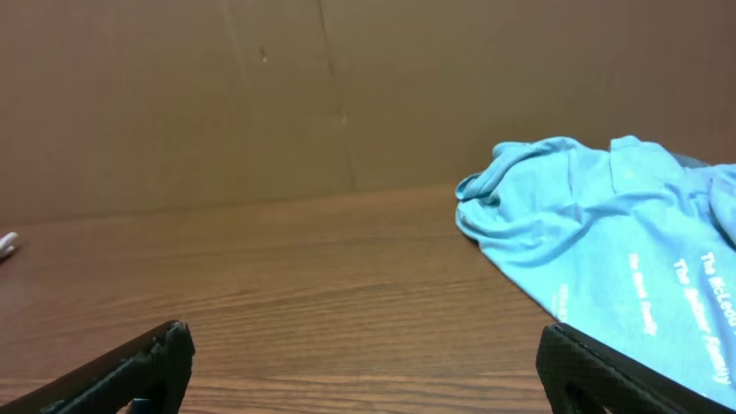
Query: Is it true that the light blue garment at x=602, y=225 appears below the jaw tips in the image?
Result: No.
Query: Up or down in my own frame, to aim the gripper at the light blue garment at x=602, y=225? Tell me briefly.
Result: It's down.
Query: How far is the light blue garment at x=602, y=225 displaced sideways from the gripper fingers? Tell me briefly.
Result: 23.5 cm to the right or so.
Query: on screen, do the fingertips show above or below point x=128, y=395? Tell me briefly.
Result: The fingertips appear above point x=128, y=395 in the picture.
